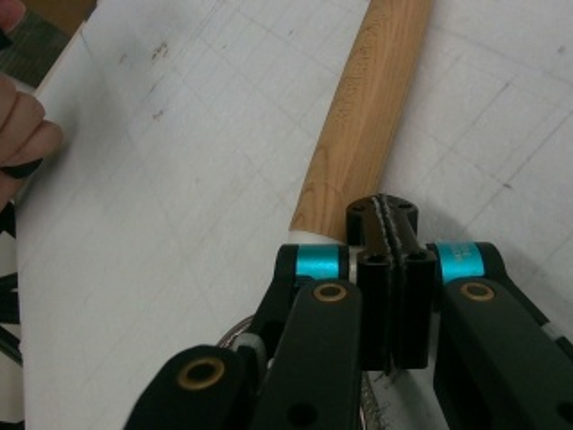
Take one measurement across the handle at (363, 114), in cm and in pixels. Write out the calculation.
Physical span ≈ 2.1 cm
Endpoints: (331, 104), (396, 126)
Span in pixels = √((396 − 331)² + (126 − 104)²) = 69 px
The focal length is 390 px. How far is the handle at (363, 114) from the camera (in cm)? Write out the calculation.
Distance = focal length × physical span ÷ span in pixels = 390 × 2.1 ÷ 69 = 11.9 cm
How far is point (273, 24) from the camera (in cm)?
18.1
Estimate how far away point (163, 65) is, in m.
0.233
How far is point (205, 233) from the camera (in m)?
0.157
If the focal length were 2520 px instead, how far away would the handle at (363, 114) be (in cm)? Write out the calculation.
Distance = focal length × physical span ÷ span in pixels = 2520 × 2.1 ÷ 69 = 76.7 cm
